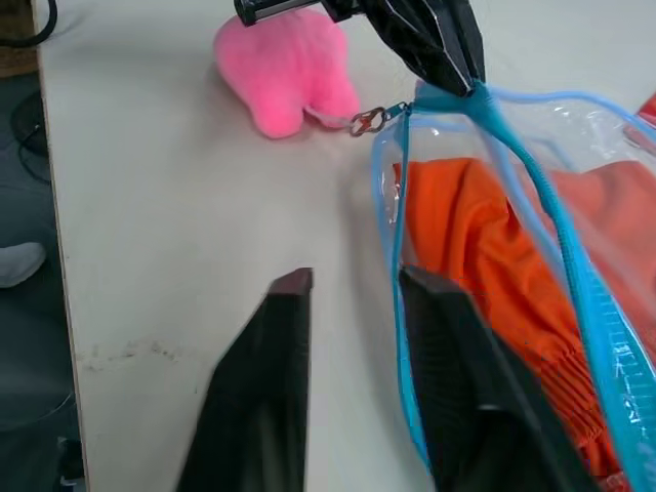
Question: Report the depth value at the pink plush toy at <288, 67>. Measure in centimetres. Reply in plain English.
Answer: 24.4 cm.

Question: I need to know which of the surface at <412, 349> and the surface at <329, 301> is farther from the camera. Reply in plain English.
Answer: The surface at <329, 301>, by depth.

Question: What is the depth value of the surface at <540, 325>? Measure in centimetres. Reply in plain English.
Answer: Roughly 17.5 cm.

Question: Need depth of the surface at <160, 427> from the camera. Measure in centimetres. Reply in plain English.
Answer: About 15.4 cm from the camera.

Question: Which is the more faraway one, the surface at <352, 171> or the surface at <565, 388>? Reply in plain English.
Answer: The surface at <352, 171>, I'd say.

